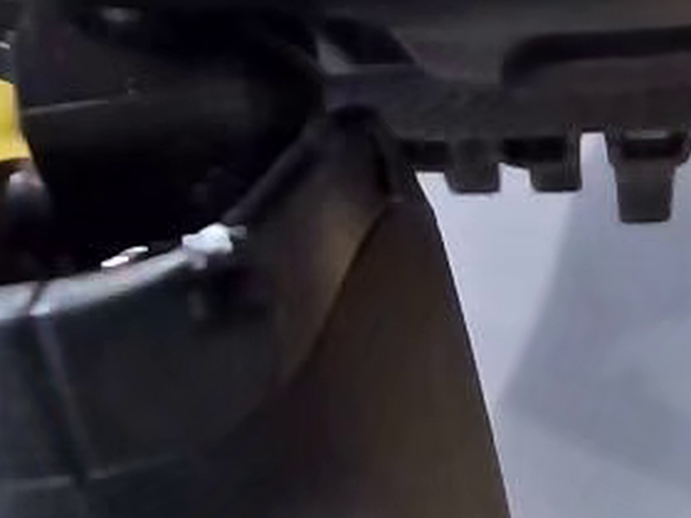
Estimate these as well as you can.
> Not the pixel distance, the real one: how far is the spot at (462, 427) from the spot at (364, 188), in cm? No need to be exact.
Around 3 cm.
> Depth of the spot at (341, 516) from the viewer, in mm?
Around 58 mm.
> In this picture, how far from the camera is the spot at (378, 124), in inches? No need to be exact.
Around 3 in.
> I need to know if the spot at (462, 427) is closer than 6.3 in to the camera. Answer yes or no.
Yes.
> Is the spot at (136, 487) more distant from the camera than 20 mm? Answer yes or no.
Yes.
